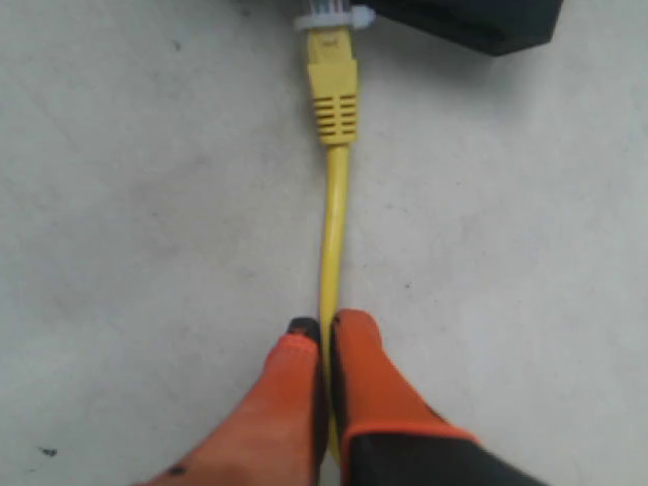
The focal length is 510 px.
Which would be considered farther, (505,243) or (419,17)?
(505,243)

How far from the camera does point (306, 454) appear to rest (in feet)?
0.226

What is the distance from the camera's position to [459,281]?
156 mm

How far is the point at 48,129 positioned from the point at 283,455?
0.100m

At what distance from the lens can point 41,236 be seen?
128 mm

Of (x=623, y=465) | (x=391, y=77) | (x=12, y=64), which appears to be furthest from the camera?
(x=623, y=465)

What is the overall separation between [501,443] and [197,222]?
11.9 centimetres

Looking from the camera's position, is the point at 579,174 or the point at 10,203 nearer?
the point at 10,203

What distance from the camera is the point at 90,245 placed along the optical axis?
130 millimetres

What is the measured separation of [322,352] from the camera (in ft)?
0.325

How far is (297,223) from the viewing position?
5.58 inches

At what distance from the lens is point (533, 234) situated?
0.160 meters

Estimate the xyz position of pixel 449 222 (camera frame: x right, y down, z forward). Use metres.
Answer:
(0.037, -0.006, 0.152)

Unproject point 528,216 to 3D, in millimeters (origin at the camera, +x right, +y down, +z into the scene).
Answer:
(63, -8, 158)

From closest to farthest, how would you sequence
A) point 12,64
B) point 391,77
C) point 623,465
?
point 12,64 → point 391,77 → point 623,465

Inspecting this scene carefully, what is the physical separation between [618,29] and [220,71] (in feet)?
0.397

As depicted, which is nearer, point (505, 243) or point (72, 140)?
point (72, 140)

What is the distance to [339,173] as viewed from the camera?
12.7 centimetres

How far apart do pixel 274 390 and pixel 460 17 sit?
9.9 centimetres

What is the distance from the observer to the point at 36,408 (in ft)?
0.440

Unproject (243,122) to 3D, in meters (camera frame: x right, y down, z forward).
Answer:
(-0.021, -0.032, 0.134)
